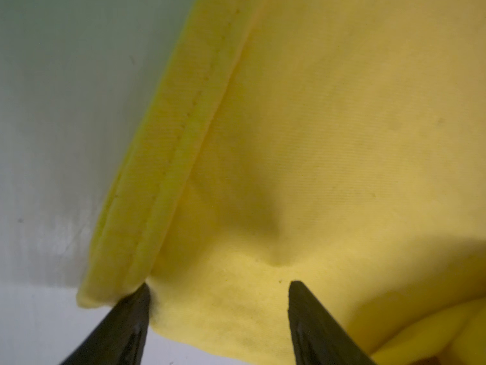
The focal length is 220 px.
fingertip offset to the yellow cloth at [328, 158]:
right by 4.6 cm, up by 5.2 cm, forward by 2.0 cm
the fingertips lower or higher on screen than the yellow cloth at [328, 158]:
lower
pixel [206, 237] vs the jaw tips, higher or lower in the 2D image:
higher
